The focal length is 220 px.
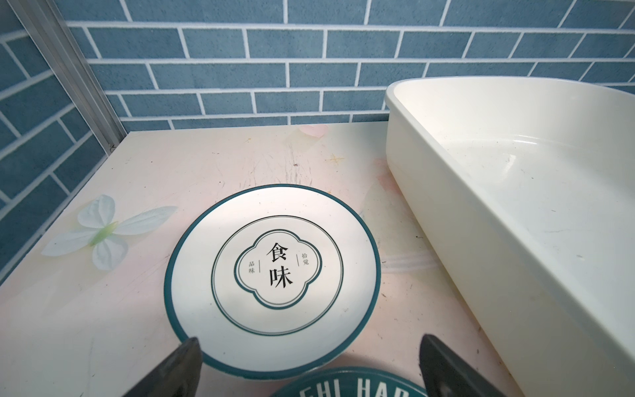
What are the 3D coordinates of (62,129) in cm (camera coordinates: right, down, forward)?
(-37.2, -12.5, 33.5)

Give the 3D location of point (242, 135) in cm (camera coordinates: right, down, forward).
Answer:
(-11.4, -12.8, 37.7)

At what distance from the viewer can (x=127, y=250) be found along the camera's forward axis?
0.23m

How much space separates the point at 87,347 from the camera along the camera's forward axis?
166 millimetres

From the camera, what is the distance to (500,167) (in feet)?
1.02

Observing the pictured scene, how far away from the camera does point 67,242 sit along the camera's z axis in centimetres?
23.3

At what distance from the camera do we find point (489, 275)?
149mm

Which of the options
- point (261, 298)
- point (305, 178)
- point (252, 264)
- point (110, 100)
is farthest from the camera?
point (110, 100)

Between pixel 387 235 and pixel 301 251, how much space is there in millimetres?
95

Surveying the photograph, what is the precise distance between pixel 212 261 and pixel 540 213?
35.4 cm

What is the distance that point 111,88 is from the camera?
0.36 meters

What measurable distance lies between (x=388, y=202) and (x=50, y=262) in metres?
0.36

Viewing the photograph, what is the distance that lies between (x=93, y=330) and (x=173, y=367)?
0.535ft

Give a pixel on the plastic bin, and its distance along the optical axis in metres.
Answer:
(498, 147), 0.341 metres

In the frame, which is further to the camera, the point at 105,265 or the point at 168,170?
the point at 168,170

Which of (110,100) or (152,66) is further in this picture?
(110,100)

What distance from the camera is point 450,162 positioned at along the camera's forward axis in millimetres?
164

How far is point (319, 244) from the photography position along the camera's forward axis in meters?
0.22
